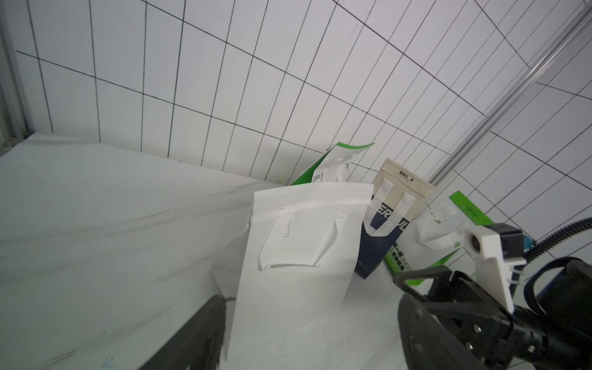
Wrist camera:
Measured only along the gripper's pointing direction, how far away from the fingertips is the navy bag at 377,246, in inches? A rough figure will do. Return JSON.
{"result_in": 12}

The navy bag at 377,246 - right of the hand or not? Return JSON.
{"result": true}

